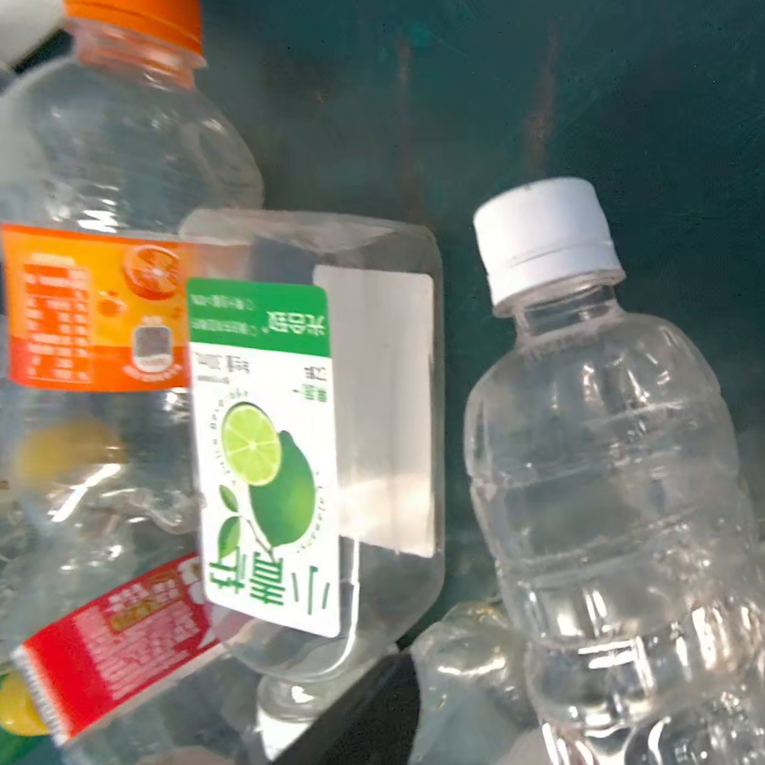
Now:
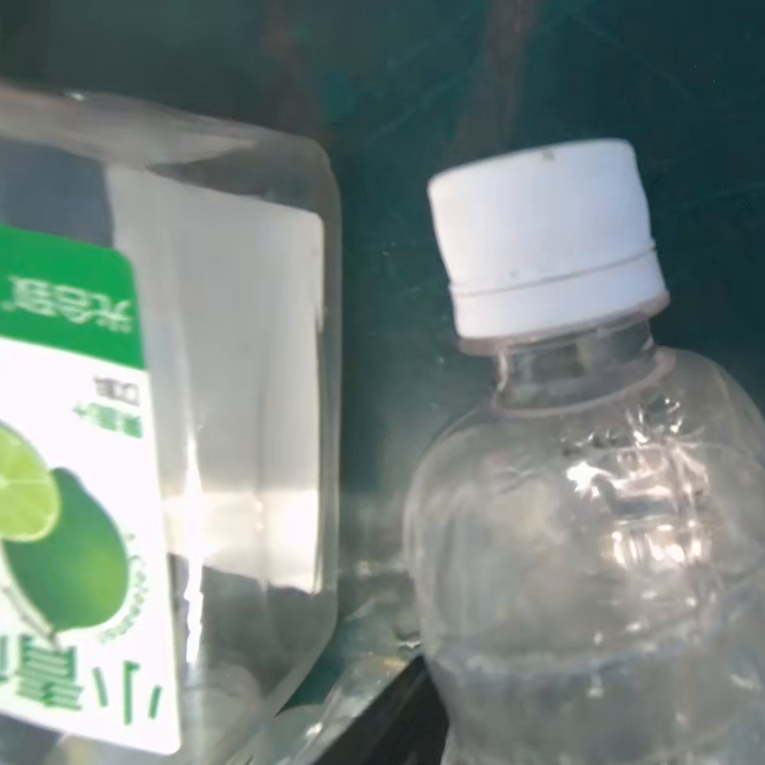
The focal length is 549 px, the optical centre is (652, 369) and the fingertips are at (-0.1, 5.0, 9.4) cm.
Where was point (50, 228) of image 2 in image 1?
[288, 280]
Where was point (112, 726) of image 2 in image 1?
[301, 616]
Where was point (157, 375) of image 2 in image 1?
[336, 360]
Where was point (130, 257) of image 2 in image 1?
[325, 289]
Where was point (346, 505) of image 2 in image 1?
[449, 490]
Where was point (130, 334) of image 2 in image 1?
[324, 336]
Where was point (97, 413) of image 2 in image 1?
[304, 389]
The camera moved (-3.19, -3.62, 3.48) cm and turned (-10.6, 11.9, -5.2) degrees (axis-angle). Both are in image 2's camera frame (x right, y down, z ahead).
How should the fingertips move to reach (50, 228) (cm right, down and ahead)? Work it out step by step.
Match in image 1: (288, 280)
Lens distortion: small
Corrected for the turn = (288, 280) rotated by (10.6, -11.9, 5.2) degrees = (80, 94)
Disparity in y = 94 - 228 = -134 px
Pixels from centre = 94 - 369 = -275 px
Depth = (focal length * move down - pixels from centre * move ahead) / disparity = (549 * (-3.62) - (-275) * 3.48) / (-134) = (-1987.38 - (-957)) / (-134) = -1030.38 / (-134) = 7.7 cm
Right of the camera ≈ -8.5 cm
Down from the camera ≈ -1.8 cm
From the fingertips = (right, down, depth) - fingertips = (-8.5, -1.8, 7.7) - (-0.1, 5.0, 9.4) = (-8.4, -6.8, -1.7) cm
If I closed now, would that point be between the fingertips? no
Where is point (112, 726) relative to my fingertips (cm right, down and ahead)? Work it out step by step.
Match in image 1: (301, 616)
Lens distortion: small
Corrected for the turn = (301, 616) rotated by (10.6, -11.9, 5.2) degrees = (124, 493)
Disparity in y = 493 - 726 = -233 px
Pixels from centre = 493 - 369 = 124 px
Depth = (focal length * move down - pixels from centre * move ahead) / disparity = (549 * (-3.62) - 124 * 3.48) / (-233) = (-1987.38 - 431.52) / (-233) = -2418.9 / (-233) = 10.4 cm
Right of the camera ≈ -10.2 cm
Down from the camera ≈ 6.4 cm
From the fingertips = (right, down, depth) - fingertips = (-10.2, 6.4, 10.4) - (-0.1, 5.0, 9.4) = (-10.1, 1.4, 1.0) cm
If I closed now, would that point be between the fingertips? no
